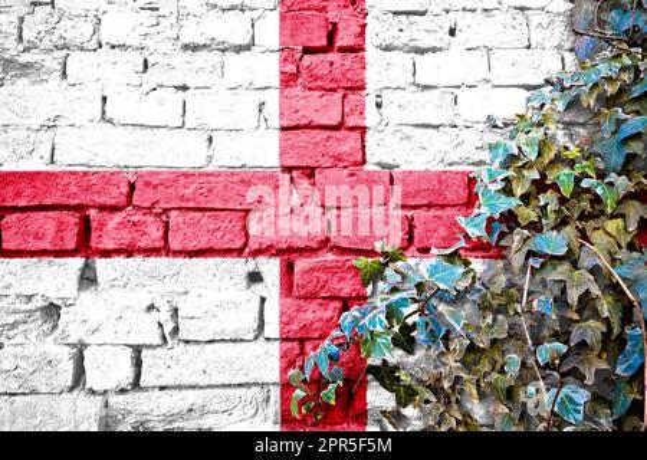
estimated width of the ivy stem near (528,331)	0.9 centimeters.
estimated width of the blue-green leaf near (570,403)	5.7 centimeters.
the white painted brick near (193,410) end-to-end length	27.6 centimeters.
